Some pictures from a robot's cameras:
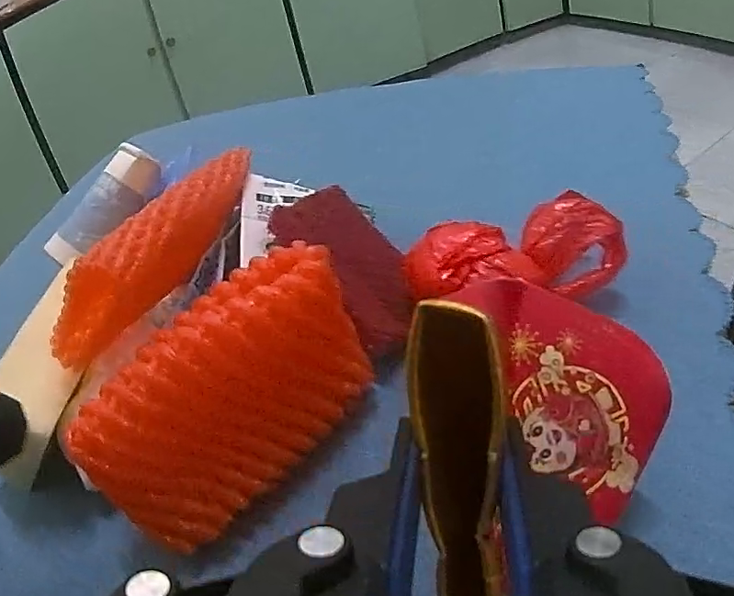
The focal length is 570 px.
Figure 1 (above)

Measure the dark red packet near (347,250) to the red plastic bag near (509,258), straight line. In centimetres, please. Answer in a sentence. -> Taking depth into account, the dark red packet near (347,250) and the red plastic bag near (509,258) are 7.3 centimeters apart.
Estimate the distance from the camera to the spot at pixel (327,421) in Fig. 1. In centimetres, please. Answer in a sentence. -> From the lens, the spot at pixel (327,421) in Fig. 1 is about 20.9 centimeters away.
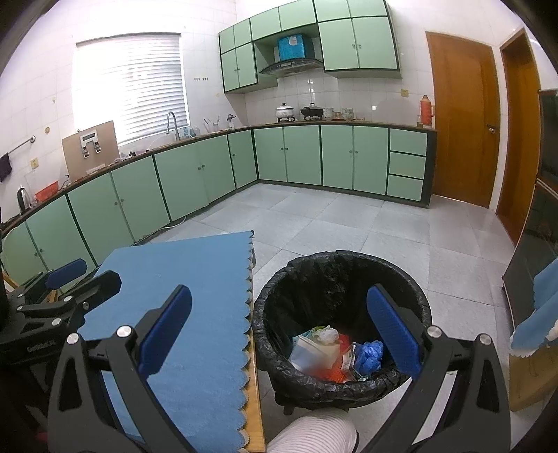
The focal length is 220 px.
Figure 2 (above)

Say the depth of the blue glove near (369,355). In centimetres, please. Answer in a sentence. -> The camera depth at the blue glove near (369,355) is 39.1 centimeters.
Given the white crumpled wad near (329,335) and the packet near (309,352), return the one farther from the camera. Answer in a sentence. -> Looking at the white crumpled wad near (329,335) and the packet near (309,352), the one further back is the white crumpled wad.
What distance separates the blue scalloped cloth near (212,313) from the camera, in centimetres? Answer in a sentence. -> Along the camera's viewing axis, the blue scalloped cloth near (212,313) is 39.2 centimeters out.
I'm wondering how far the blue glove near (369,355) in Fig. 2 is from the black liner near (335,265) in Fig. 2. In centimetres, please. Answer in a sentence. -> Measured in 3D, the distance from the black liner near (335,265) in Fig. 2 to the blue glove near (369,355) in Fig. 2 is 23.5 centimeters.
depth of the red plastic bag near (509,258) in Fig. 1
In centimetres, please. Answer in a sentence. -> The camera sees the red plastic bag near (509,258) in Fig. 1 at a depth of 22.2 centimeters.
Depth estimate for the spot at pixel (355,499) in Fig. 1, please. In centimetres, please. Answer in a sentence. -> The camera depth at the spot at pixel (355,499) in Fig. 1 is 9.2 centimeters.
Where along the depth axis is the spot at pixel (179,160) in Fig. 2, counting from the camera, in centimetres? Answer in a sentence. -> The camera's distance to the spot at pixel (179,160) in Fig. 2 comes out to 179.6 centimeters.
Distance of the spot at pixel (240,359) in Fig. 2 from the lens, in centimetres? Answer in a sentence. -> The distance from the camera to the spot at pixel (240,359) in Fig. 2 is 29.9 centimeters.
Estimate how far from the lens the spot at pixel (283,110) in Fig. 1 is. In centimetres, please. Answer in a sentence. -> The z-distance from the camera to the spot at pixel (283,110) in Fig. 1 is 52.8 centimeters.
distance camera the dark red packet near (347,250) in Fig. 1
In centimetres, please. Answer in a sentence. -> Measured from the camera, the dark red packet near (347,250) in Fig. 1 is 25.2 centimeters away.
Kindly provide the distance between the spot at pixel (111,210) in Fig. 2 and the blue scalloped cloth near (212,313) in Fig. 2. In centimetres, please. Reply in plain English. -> Straight-line distance, the spot at pixel (111,210) in Fig. 2 to the blue scalloped cloth near (212,313) in Fig. 2: 160.7 centimeters.
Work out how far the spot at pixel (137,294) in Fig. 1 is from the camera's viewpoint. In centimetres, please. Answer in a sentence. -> The distance from the camera to the spot at pixel (137,294) in Fig. 1 is 19.6 centimeters.
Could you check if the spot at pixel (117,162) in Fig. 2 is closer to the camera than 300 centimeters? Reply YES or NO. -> YES
